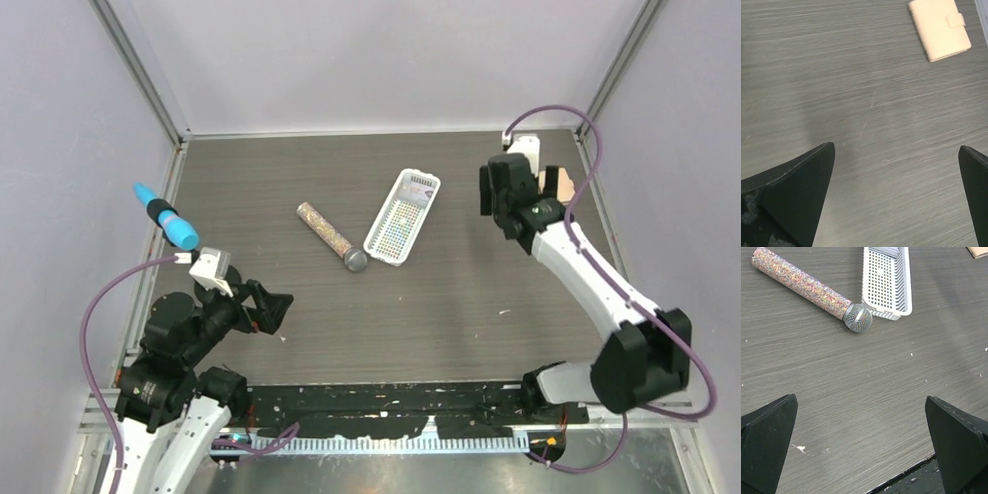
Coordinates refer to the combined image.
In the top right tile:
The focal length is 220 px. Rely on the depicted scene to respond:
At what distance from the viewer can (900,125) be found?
0.349m

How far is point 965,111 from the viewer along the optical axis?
36.7 cm

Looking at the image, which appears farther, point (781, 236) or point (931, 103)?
point (931, 103)

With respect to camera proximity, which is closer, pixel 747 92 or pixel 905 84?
pixel 747 92

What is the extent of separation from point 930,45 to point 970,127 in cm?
15.6

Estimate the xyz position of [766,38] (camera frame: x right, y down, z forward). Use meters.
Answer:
(-0.136, -0.121, 0.340)

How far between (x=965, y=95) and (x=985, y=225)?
1.038ft

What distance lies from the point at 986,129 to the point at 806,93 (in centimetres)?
30.4

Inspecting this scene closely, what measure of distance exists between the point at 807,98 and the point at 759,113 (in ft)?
0.214

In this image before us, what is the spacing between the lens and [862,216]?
1.068 feet

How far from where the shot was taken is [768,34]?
1.119 ft

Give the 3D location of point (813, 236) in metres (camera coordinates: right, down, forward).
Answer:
(-0.027, 0.061, 0.124)

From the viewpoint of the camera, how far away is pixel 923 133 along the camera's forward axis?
0.353m

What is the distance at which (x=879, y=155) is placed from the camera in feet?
1.114

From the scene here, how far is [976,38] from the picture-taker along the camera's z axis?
38.8 centimetres

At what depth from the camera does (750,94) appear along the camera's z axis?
32.8cm

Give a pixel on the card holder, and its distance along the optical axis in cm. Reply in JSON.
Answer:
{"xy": [940, 28], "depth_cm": 35.5}

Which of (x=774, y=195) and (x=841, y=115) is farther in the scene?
(x=841, y=115)
